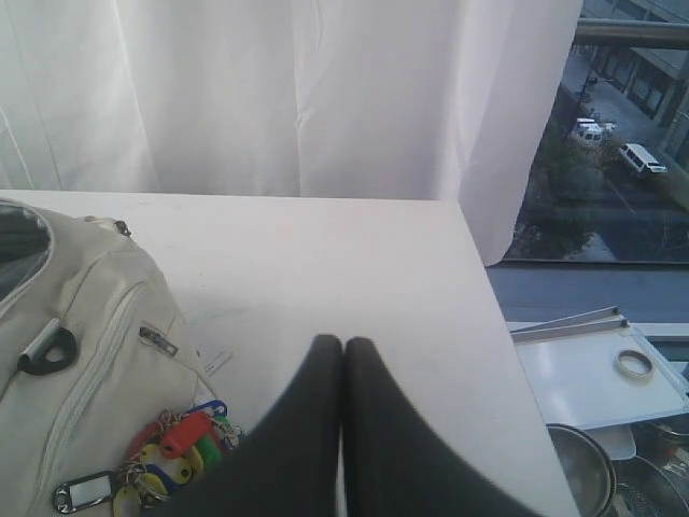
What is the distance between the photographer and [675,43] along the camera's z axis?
3.961 ft

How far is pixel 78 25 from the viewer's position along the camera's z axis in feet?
2.504

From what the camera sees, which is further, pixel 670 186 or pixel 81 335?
pixel 670 186

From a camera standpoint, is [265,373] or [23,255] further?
[265,373]

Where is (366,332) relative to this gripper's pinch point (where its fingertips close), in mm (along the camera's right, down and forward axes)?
(28, 84, 510)

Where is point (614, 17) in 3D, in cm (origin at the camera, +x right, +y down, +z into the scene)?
(62.0, -49.7, 122.6)

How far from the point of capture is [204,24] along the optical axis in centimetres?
75.9

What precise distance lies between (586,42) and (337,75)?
70.4 centimetres

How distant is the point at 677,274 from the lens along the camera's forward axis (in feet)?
6.159

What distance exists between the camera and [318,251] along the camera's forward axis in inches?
29.64

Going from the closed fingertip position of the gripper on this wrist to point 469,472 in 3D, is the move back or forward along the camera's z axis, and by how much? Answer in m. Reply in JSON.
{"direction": "back", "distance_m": 0.050}

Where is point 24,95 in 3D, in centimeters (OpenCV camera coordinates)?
(-49.4, -21.7, 83.1)

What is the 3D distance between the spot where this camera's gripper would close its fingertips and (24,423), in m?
0.304

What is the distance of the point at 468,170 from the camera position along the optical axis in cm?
90.5

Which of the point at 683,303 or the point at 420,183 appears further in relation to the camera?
the point at 683,303

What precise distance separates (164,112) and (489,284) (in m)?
0.559

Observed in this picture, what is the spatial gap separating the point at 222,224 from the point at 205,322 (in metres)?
0.204

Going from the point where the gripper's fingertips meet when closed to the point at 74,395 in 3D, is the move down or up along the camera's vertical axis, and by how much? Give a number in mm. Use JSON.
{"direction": "down", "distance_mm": 77}

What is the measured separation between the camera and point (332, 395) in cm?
9.0

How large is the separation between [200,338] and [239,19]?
0.448m

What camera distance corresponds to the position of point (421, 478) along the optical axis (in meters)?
0.067

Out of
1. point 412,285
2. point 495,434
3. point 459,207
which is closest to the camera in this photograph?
point 495,434

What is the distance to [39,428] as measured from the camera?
33.7 cm

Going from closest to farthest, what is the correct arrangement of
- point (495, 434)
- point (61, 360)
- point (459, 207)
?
point (61, 360) < point (495, 434) < point (459, 207)

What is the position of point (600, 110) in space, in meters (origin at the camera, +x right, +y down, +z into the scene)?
(0.920, -0.446, 1.916)

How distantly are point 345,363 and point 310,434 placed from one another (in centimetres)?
2.5

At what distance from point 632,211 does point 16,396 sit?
2.080 m
